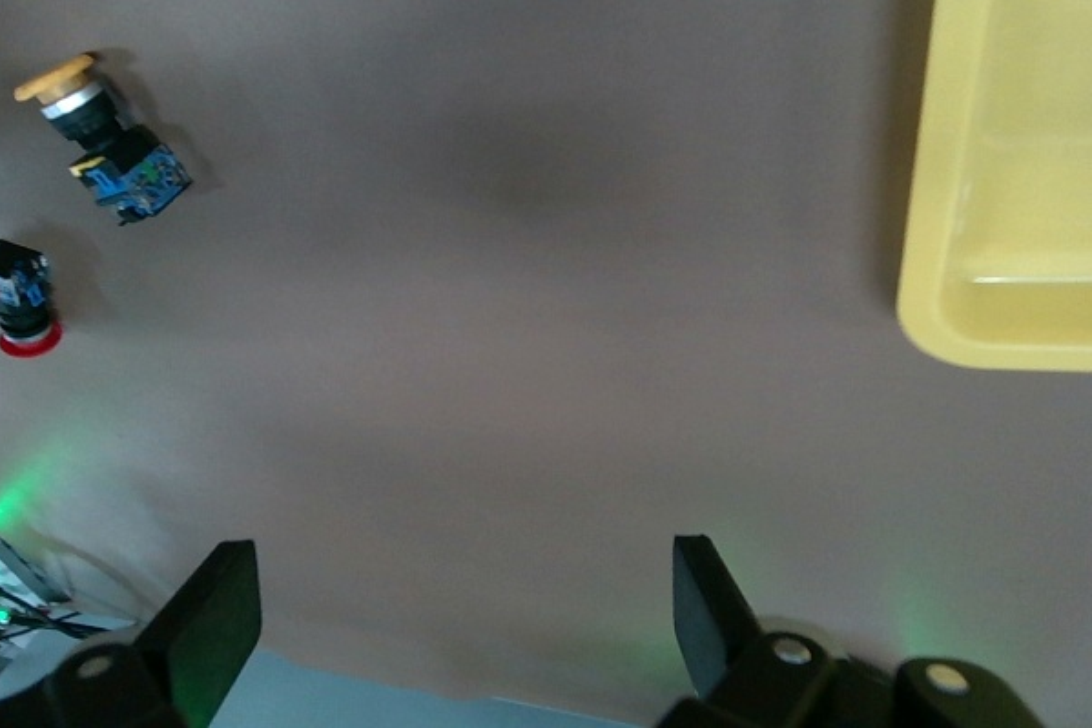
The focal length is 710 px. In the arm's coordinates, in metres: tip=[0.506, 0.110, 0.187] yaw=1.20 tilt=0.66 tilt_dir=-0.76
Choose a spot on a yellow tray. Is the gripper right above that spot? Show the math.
Yellow tray: pixel (996, 263)
Where the gripper would land: (608, 149)
Error right in the image ~ 0.164 m
Error up in the image ~ -0.029 m
Image right, in the arm's axes = (cos(yaw), sin(yaw)) = (cos(1.20), sin(1.20)) = (0.362, 0.932)
Image up, in the arm's axes = (-sin(yaw), cos(yaw)) = (-0.932, 0.362)
Move = error right * image right + error up * image up = 0.164 * (0.362, 0.932) + (-0.029) * (-0.932, 0.362) = (0.086, 0.142) m
Target = tip + move = (0.506, 0.110) + (0.086, 0.142) = (0.592, 0.252) m
Distance to move = sqrt(0.086**2 + 0.142**2) = 0.166 m
Lined up (within 0.02 m)? 0.166 >= 0.02, so no
